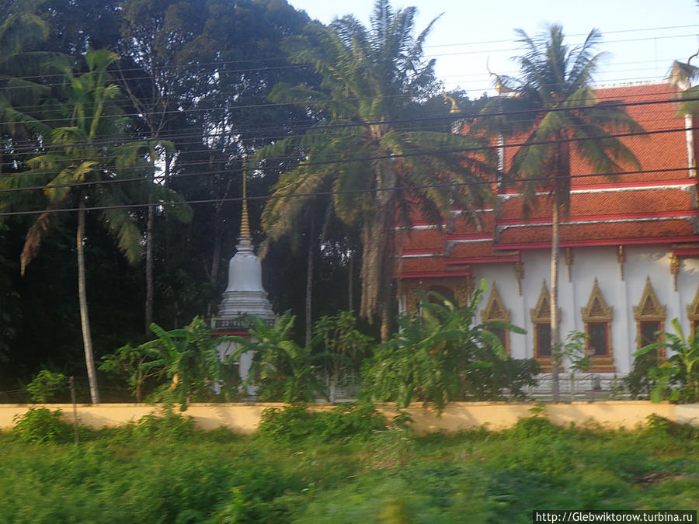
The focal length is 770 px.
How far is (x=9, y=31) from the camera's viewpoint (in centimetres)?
2616

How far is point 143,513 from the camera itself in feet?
29.5

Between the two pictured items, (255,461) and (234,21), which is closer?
(255,461)

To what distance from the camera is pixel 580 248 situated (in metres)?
23.8

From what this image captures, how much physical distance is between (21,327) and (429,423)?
16.5 m

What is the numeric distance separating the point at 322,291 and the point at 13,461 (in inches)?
959

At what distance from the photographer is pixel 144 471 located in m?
10.4

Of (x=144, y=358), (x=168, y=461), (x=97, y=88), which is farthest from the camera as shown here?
(x=97, y=88)

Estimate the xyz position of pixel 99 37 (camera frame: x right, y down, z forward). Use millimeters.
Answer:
(-10960, -9852, 33750)

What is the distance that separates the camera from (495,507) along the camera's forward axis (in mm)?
7309

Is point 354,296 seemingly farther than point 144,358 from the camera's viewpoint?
Yes

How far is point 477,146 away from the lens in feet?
66.0

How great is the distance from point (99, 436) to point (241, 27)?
2270 cm

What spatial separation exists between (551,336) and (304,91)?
987cm

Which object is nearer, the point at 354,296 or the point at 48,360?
the point at 48,360

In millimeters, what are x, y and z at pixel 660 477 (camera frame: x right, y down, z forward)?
(3957, 2747, 9781)

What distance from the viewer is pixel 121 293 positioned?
3167 centimetres

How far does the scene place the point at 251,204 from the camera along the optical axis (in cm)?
3444

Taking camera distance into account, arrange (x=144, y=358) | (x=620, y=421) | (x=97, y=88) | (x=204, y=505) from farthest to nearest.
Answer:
(x=97, y=88) → (x=144, y=358) → (x=620, y=421) → (x=204, y=505)

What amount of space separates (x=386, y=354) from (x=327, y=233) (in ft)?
63.5

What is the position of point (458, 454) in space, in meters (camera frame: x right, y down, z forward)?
(1.75, 3.09, 12.35)

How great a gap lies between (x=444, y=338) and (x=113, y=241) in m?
19.7

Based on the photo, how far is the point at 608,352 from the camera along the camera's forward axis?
23578 mm
